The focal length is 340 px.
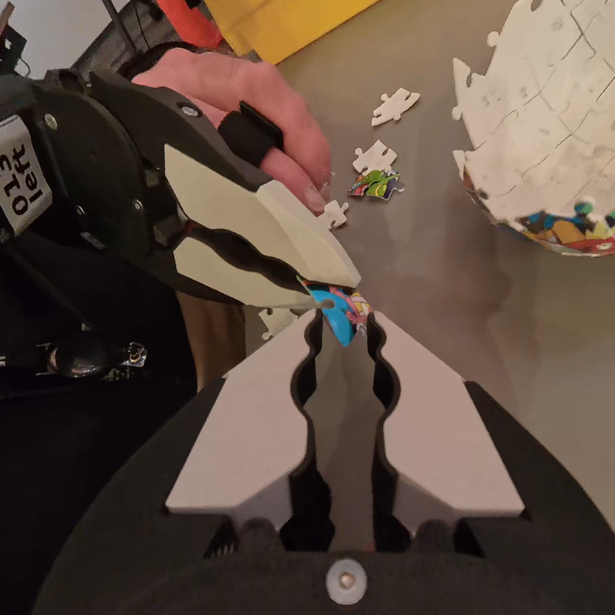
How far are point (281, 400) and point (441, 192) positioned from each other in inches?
7.80

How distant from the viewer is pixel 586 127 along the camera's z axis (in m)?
0.16

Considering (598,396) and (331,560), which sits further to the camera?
(598,396)

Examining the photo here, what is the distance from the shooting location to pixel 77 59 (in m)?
4.04

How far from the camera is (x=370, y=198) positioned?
0.863 ft

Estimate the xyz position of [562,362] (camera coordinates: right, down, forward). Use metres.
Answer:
(0.122, 0.026, 0.147)

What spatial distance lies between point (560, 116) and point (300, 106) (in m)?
0.13

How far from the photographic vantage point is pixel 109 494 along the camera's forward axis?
0.216ft

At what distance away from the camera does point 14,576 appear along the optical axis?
0.17 m

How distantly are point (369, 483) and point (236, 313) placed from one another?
212 mm

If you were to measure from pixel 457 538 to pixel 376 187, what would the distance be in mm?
239

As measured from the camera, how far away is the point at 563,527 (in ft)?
0.17

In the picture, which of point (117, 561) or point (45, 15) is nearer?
point (117, 561)

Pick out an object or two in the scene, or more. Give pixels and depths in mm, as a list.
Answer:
- grey table (511, 380): 157 mm
- half-built puzzle ball (599, 116): 161 mm

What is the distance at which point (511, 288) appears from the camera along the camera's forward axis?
176mm

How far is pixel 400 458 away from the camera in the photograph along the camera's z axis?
0.07 metres

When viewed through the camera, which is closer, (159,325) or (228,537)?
(228,537)

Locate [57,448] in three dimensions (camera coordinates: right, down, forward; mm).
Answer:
(-140, 82, 204)
